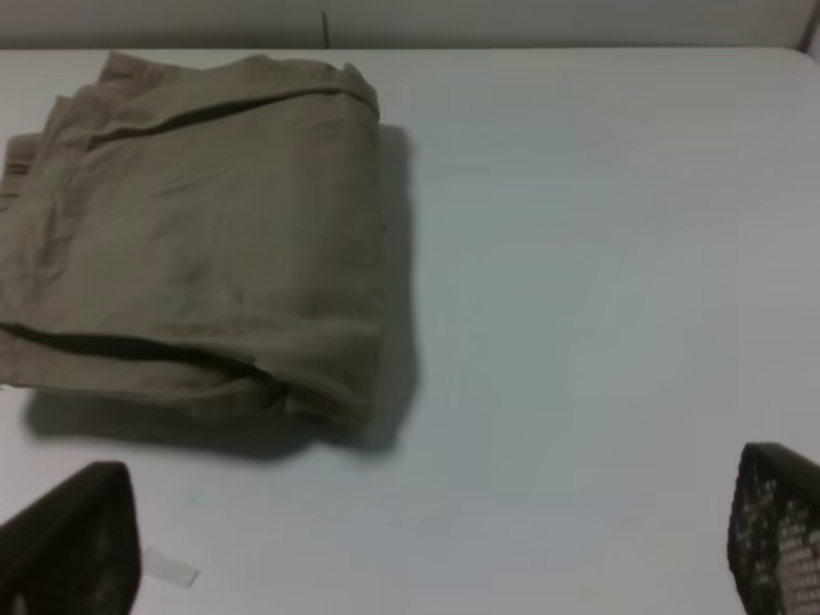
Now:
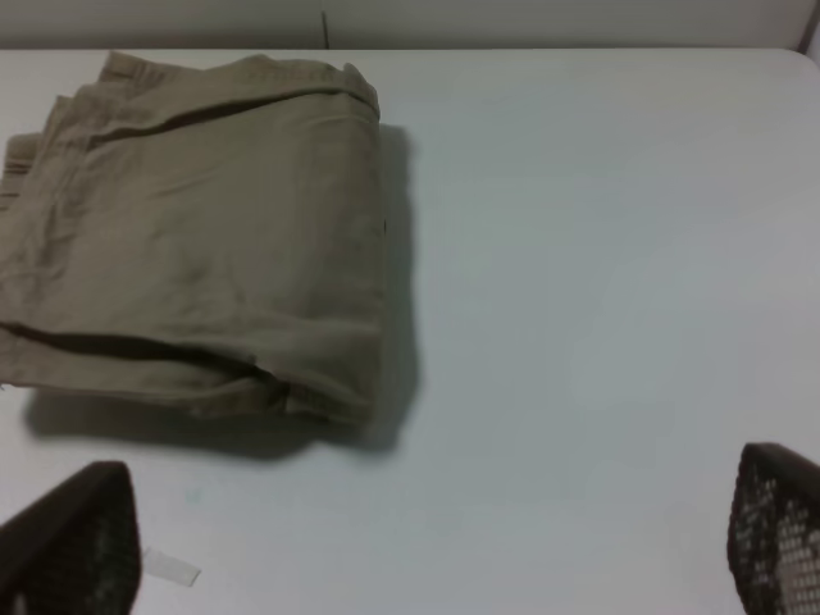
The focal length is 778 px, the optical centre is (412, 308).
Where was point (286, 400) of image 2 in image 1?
[285, 400]
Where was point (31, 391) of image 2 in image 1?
[30, 391]
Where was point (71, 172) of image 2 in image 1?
[70, 172]
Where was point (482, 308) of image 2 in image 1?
[481, 308]
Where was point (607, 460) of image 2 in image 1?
[607, 461]
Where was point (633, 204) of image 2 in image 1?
[633, 203]
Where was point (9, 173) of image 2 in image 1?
[9, 173]
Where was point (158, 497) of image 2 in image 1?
[156, 498]
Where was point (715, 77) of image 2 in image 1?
[716, 76]
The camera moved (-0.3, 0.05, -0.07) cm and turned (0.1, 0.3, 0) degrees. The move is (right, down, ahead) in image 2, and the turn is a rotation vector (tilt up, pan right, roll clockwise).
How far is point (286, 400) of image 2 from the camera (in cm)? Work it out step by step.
Match in image 1: (285, 400)
Lens distortion: small
Without the rotation = (285, 400) rotated by (-0.1, -0.3, 0) degrees = (281, 401)
Shift in x = 281 − 286 = -5 px, too small to triangulate
Depth by eye ≈ 40.3 cm
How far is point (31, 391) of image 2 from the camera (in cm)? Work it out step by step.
Match in image 1: (30, 391)
Lens distortion: small
Without the rotation = (30, 391) rotated by (-0.1, -0.3, 0) degrees = (25, 393)
Shift in x = 25 − 31 = -6 px, too small to triangulate
Depth by eye ≈ 44.6 cm
